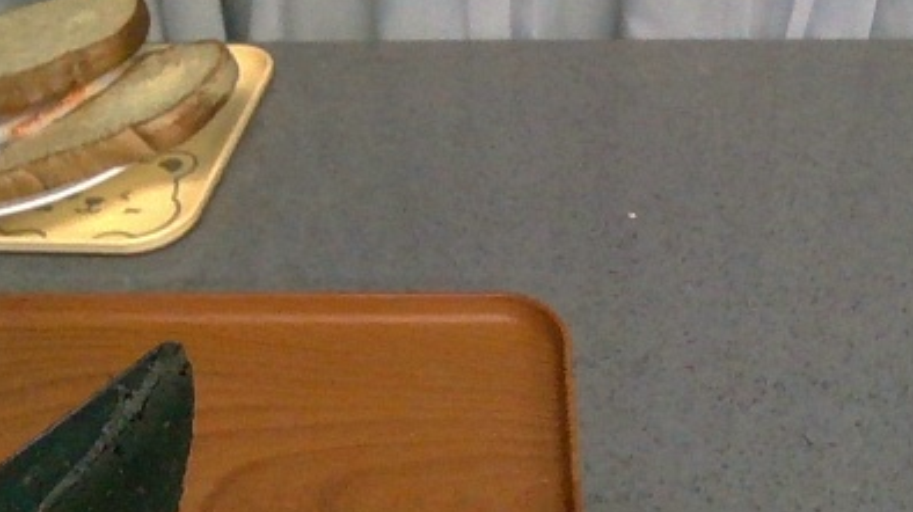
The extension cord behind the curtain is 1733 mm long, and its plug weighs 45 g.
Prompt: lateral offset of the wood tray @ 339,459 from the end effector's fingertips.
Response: 7.3cm to the left

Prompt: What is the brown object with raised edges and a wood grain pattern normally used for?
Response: It is normally used for carrying or serving food and drinks.

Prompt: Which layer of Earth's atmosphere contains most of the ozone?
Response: The stratosphere

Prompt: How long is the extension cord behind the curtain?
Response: The extension cord is 1733 mm long.

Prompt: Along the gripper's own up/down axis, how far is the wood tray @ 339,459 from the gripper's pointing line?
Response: 22.2cm down

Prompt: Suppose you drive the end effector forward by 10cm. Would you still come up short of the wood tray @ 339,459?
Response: Yes

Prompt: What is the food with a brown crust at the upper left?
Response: Sliced bread, like a sandwich

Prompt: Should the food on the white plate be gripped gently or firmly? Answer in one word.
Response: Gently

